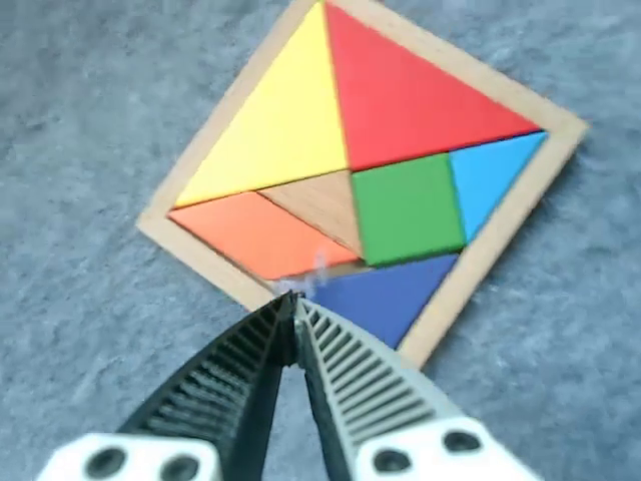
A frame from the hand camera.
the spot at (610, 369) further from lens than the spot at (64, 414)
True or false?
False.
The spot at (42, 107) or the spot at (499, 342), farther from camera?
spot at (42, 107)
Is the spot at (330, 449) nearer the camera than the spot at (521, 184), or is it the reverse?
spot at (330, 449)
